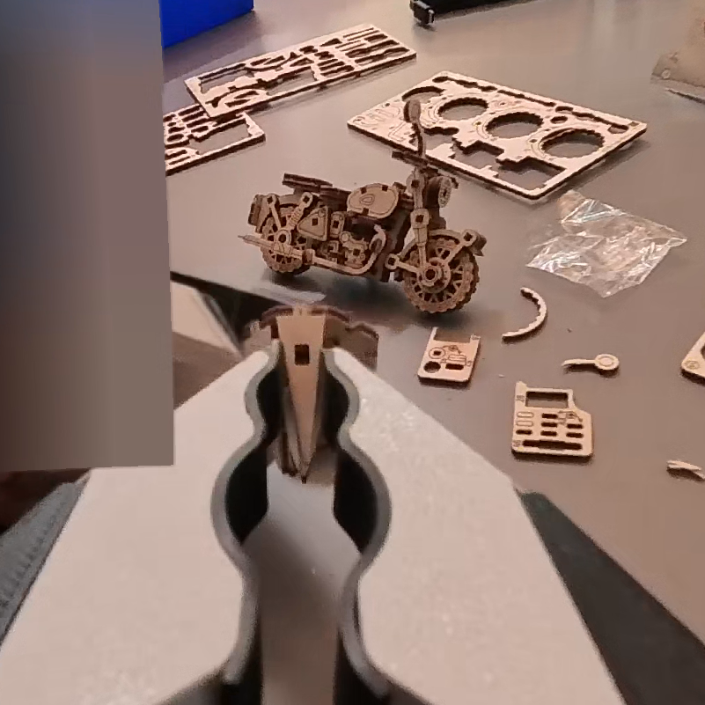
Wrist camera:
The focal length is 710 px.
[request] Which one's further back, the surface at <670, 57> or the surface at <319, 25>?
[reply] the surface at <319, 25>
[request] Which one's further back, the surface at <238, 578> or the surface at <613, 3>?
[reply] the surface at <613, 3>
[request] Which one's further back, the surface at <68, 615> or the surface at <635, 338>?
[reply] the surface at <635, 338>
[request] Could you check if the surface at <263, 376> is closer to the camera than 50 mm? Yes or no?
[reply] No
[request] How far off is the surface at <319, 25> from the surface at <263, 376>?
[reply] Best guess: 609 mm.
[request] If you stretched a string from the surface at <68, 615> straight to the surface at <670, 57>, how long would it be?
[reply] Estimated: 471 mm.
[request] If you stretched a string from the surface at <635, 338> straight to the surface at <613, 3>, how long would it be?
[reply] They're about 384 mm apart.
